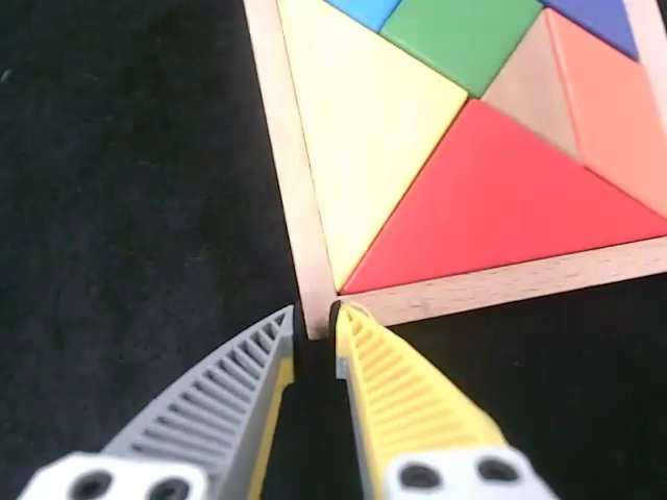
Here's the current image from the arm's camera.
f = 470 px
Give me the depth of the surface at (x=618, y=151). The depth is 5.8 inches.
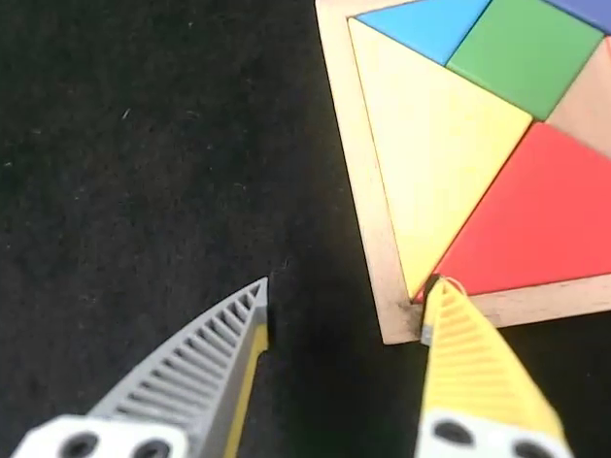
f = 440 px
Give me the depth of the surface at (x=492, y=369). The depth is 3.7 inches.
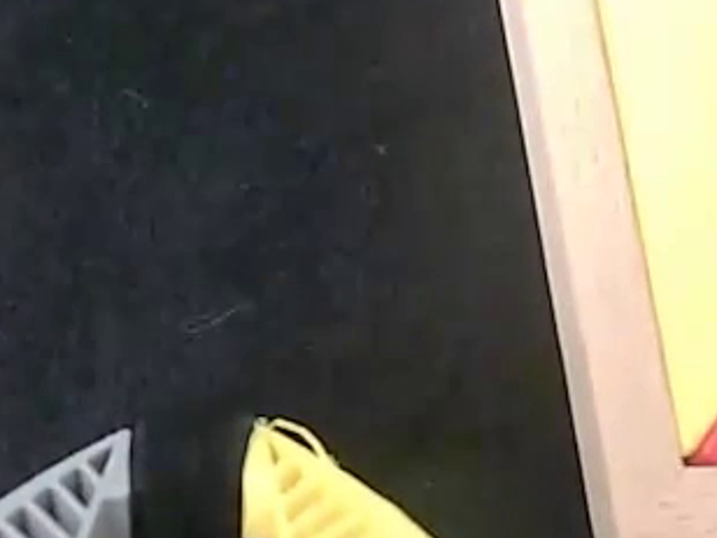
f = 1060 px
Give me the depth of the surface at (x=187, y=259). The depth is 5.5 inches.
